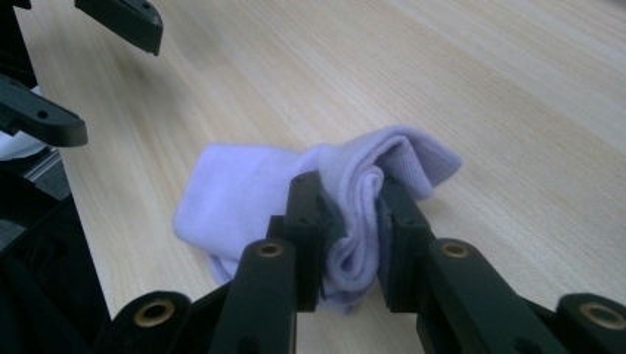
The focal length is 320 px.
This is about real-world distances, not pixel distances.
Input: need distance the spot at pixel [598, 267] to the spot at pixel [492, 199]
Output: About 3.5cm, straight-line.
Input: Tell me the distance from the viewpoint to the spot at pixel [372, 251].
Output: 8.0cm, roughly.
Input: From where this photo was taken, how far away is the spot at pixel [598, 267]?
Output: Around 9.9cm.
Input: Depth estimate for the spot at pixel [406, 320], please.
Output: Its depth is about 10.7cm.
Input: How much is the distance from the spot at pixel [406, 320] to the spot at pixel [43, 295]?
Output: The distance is about 28.4cm.
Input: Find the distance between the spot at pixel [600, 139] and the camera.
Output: 11.3cm from the camera.
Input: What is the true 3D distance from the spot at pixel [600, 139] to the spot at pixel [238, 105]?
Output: The distance is about 14.9cm.
